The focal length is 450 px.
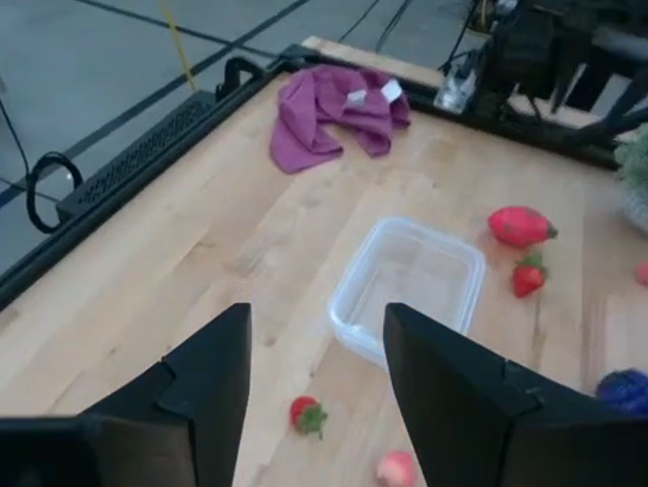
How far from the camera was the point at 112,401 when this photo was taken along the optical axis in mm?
59

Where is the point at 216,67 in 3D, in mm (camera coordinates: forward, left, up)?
(2528, 616, 1002)

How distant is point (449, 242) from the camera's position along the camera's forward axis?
0.500 m

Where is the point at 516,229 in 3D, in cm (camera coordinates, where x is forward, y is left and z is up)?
(56.3, -22.8, 1.7)

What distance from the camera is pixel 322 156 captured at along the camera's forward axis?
658 mm

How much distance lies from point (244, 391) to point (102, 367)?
1.182ft

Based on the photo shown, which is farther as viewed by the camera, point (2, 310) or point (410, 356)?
point (2, 310)

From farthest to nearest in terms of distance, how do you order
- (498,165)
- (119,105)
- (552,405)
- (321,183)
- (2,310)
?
(119,105) → (498,165) → (321,183) → (2,310) → (552,405)

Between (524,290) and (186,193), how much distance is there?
417mm

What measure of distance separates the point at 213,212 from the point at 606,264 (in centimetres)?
48.6

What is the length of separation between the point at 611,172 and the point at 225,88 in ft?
2.080

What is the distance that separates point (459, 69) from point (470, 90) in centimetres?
5.9

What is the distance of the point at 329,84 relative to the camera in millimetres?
748

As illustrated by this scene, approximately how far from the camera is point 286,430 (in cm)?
38.1

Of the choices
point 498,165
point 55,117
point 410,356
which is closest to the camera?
point 410,356

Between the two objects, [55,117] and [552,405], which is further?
[55,117]

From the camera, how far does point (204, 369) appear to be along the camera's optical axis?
70 mm

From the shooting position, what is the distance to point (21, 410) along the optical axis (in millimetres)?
353

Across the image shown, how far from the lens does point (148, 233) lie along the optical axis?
50.8cm

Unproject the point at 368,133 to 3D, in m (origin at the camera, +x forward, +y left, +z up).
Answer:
(0.702, -0.066, 0.169)

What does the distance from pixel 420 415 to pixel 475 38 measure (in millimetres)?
789

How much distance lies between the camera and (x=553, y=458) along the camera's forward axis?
0.053m

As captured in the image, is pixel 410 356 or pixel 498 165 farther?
pixel 498 165
